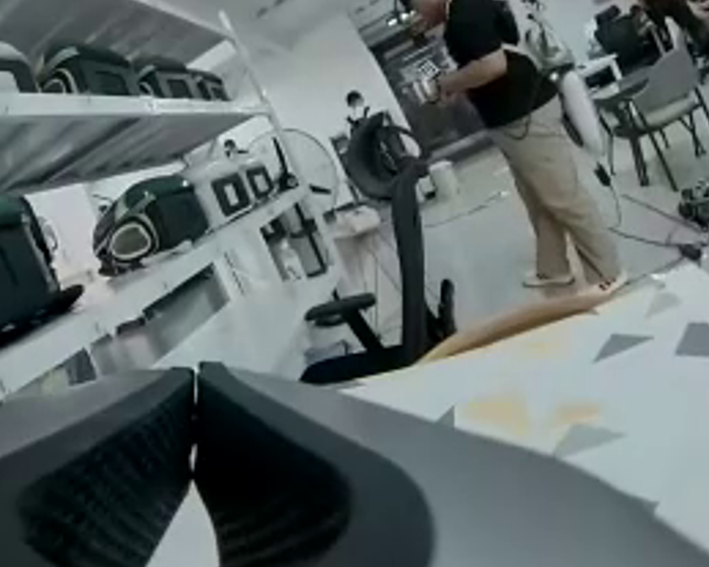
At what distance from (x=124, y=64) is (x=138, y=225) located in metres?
0.494

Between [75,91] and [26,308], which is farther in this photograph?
[75,91]

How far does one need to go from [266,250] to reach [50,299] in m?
1.712

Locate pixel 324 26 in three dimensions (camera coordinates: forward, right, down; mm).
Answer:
(4438, -201, -3068)

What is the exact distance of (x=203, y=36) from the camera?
60.42 inches

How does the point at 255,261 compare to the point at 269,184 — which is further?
the point at 255,261

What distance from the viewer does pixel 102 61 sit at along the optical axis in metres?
0.850

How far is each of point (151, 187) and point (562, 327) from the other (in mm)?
1034

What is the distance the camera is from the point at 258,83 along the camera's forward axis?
1.801m

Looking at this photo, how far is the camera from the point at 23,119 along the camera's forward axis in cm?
53.3

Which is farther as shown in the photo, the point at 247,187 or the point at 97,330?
the point at 247,187

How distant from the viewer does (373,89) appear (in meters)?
4.739

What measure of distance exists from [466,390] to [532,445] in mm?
141

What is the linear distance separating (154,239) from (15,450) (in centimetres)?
113.5

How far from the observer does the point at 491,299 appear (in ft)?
8.119

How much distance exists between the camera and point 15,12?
2.274 feet

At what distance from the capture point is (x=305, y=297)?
170.1cm

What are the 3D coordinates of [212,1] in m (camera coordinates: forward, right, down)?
(2.934, -1.134, -2.474)

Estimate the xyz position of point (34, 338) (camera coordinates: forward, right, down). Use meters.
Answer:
(0.514, -0.464, 0.113)

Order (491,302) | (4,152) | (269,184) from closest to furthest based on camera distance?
(4,152) → (269,184) → (491,302)

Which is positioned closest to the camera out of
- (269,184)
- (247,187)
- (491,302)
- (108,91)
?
(108,91)

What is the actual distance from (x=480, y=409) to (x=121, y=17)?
4.800 ft

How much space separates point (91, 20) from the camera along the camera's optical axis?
955 millimetres
